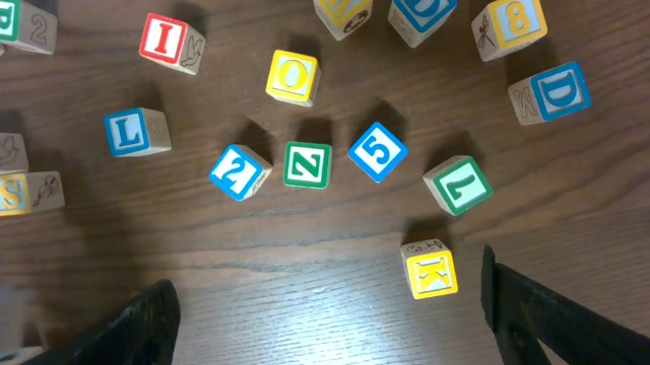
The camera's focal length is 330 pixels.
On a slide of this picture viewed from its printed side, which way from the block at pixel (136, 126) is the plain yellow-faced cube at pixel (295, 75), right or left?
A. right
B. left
A.
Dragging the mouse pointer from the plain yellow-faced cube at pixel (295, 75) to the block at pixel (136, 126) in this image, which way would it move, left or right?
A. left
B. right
A.
